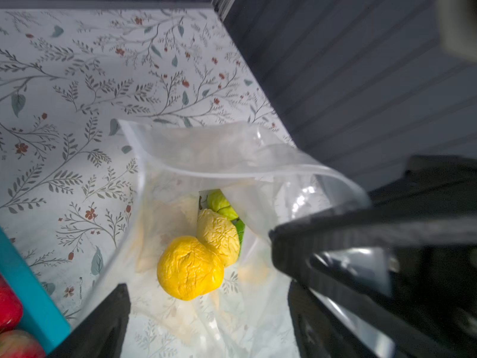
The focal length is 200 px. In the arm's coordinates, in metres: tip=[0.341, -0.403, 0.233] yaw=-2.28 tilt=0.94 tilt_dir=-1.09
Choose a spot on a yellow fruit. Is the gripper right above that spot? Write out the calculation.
Yellow fruit: at (190, 267)
Where the gripper would land: (134, 277)
Gap right in the picture ~ 0.029 m
Gap up in the picture ~ 0.012 m
Picture right, in the arm's axes = (cos(yaw), sin(yaw)) = (cos(-2.28), sin(-2.28)) = (-0.651, -0.759)
Picture up, in the arm's axes = (-sin(yaw), cos(yaw)) = (0.759, -0.651)
Move = gap right * picture right + gap up * picture up = 0.029 * (-0.651, -0.759) + 0.012 * (0.759, -0.651) = (-0.010, -0.030) m
Target = tip + move = (0.341, -0.403) + (-0.010, -0.030) = (0.331, -0.433) m
Distance to move = sqrt((-0.010)**2 + (-0.030)**2) = 0.032 m
Lined up (within 0.02 m)? 0.032 >= 0.02, so no
